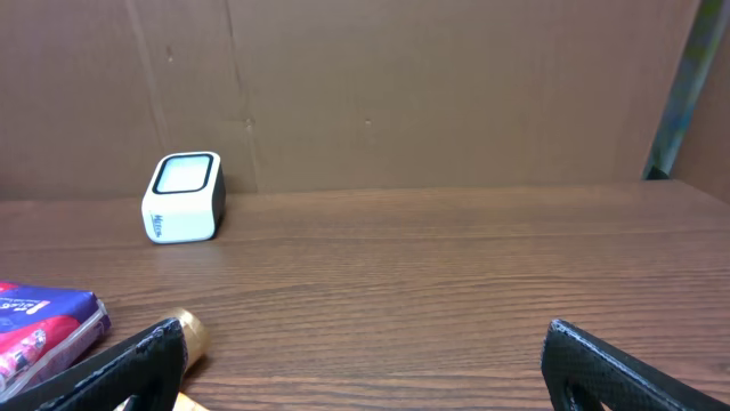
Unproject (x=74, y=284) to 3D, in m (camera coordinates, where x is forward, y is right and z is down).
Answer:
(0.420, -0.329, 0.093)

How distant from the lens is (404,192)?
0.626 metres

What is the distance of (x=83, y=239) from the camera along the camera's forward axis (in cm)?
51.5

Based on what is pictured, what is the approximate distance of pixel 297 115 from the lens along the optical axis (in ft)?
1.946

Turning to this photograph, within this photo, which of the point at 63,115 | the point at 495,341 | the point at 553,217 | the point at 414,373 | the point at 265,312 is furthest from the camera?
the point at 63,115

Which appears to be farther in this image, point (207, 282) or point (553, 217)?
point (553, 217)

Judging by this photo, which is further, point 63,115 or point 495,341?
point 63,115

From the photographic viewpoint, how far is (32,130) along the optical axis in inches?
23.69

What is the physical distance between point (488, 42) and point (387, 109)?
178 mm

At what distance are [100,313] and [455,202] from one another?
1.552 ft

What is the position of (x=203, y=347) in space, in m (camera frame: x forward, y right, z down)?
(0.308, -0.132, 0.120)

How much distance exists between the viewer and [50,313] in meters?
0.294

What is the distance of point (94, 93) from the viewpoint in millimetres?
576

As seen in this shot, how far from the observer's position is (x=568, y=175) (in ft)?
2.101

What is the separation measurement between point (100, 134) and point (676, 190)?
0.955 metres

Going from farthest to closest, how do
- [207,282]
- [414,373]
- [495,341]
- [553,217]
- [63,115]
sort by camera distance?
[63,115] > [553,217] > [207,282] > [495,341] > [414,373]

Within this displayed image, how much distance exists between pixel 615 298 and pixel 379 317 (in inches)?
9.47

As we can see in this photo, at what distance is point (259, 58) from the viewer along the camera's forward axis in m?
0.556

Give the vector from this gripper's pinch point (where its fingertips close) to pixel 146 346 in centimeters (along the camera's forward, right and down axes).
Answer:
(-1.6, -4.6, -0.4)

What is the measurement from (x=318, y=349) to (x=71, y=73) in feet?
1.890

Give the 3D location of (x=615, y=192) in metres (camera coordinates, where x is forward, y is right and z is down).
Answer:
(0.603, 0.416, -0.019)

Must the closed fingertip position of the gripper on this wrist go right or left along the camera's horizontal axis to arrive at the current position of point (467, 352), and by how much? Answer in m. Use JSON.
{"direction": "right", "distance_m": 0.091}

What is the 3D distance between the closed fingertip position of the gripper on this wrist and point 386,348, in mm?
247

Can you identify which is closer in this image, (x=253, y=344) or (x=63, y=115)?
(x=253, y=344)

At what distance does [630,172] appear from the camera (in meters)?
0.640

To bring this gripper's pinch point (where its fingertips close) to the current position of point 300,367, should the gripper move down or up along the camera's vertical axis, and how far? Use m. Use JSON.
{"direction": "down", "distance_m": 0.101}

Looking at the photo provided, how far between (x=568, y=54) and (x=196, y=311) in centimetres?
61.2
